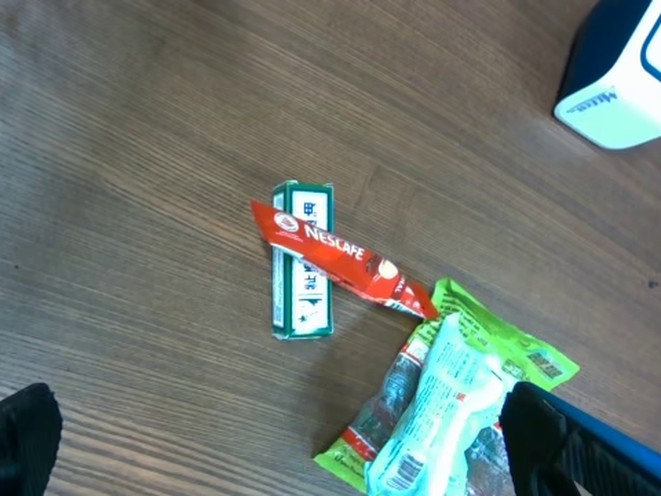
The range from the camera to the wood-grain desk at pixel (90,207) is 262 mm.
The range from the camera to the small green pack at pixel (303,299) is 272 mm.
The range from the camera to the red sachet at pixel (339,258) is 277 mm.
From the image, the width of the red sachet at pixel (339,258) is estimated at 25 mm.
